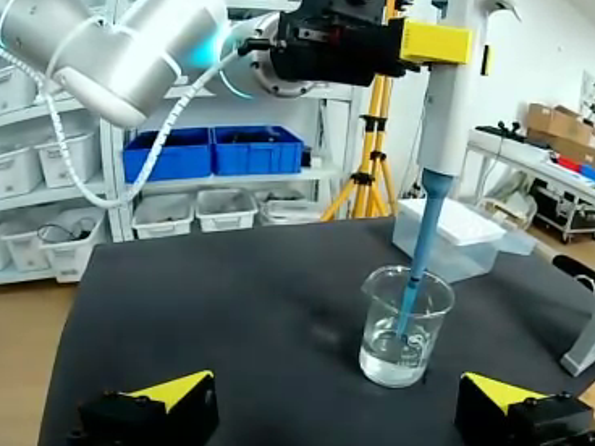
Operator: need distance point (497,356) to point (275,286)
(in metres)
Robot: 0.25
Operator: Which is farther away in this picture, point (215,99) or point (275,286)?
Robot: point (215,99)
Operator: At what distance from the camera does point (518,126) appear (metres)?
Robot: 1.94
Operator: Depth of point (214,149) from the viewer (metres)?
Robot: 1.52
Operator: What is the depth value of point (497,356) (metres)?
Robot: 0.27
